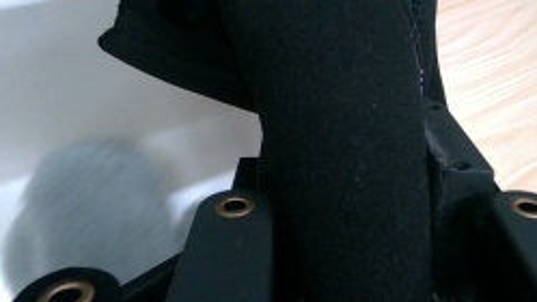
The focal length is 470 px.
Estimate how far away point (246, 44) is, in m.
0.073
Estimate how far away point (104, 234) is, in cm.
29.5
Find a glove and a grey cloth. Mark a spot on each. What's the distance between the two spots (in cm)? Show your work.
Glove: pixel (331, 61), depth ~ 7.0 cm
Grey cloth: pixel (80, 201), depth ~ 30.3 cm
Gap in the image plane ~ 16.9 cm
Depth gap = 30.3 - 7.0 = 23.3 cm
Total distance = sqrt(gap in the image plane**2 + depth gap**2) = sqrt(16.9**2 + 23.3**2) = 28.8 cm
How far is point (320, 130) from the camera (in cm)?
7.0
